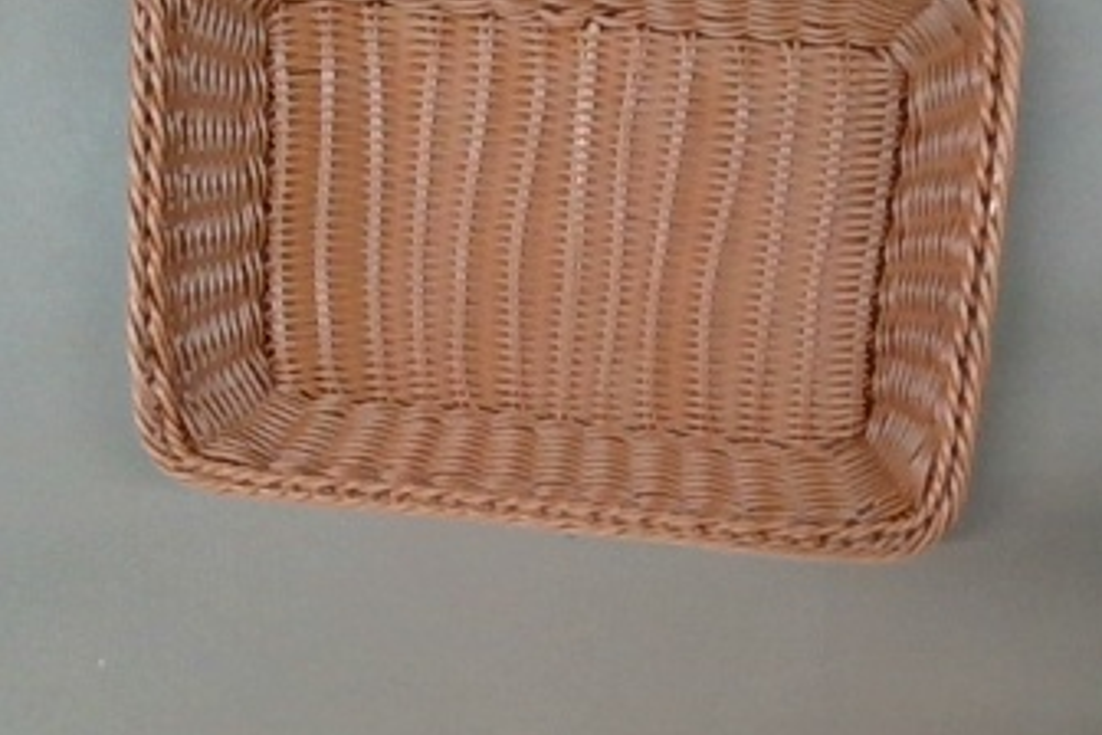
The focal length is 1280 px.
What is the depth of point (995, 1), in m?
0.479
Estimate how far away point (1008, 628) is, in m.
0.596
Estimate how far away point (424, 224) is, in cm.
56.1
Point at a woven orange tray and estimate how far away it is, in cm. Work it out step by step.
Location: (555, 211)
Opposite edges: (135, 171), (996, 256)
Apparent size = sqrt((996 - 135)^2 + (256 - 171)^2) = 865 px
Physical size: about 34.3 cm
Distance from the camera = focal length * physical size / apparent size = 1280 * 34.3 / 865 = 50.8 cm
